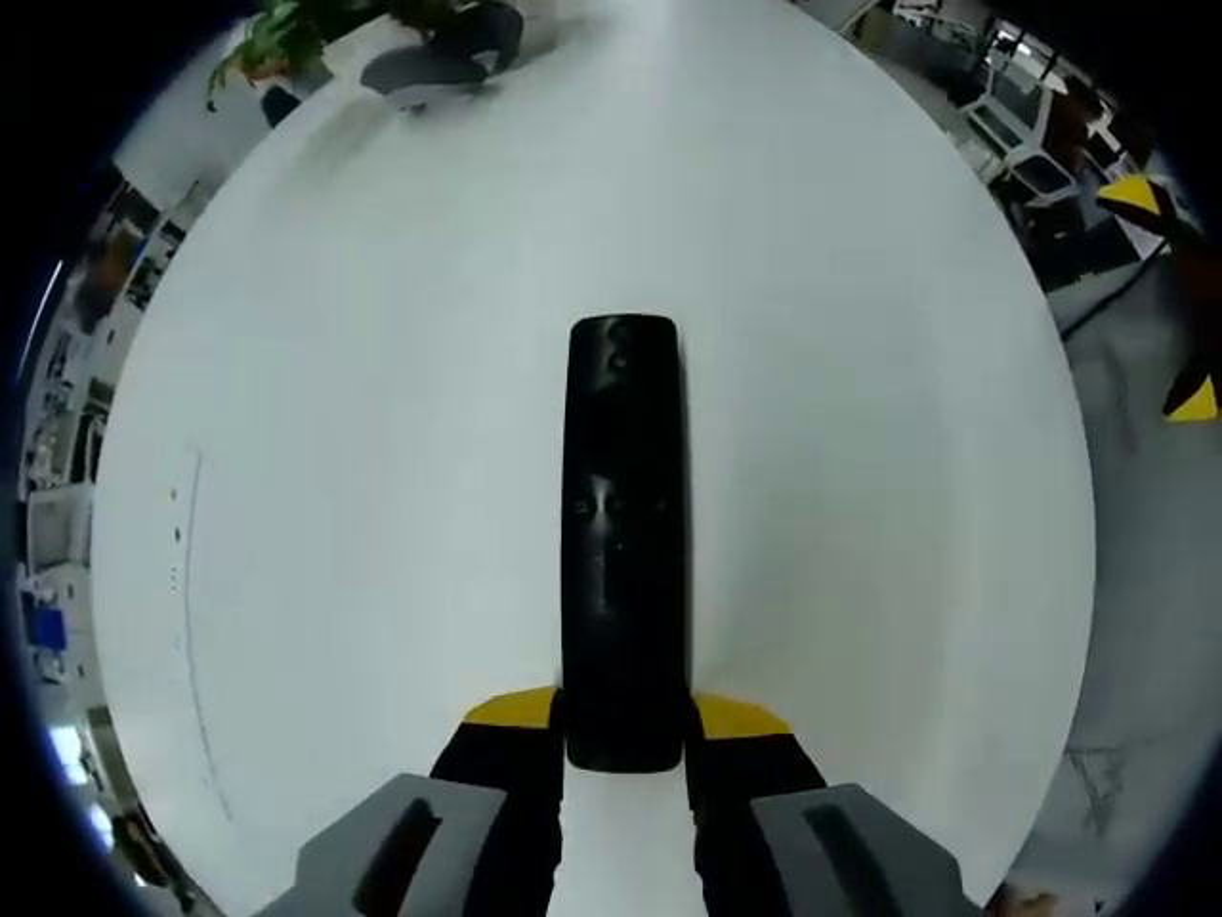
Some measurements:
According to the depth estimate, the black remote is 11.6 centimeters from the camera.
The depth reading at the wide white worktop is 13.2 centimeters.
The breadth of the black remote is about 3.8 centimeters.
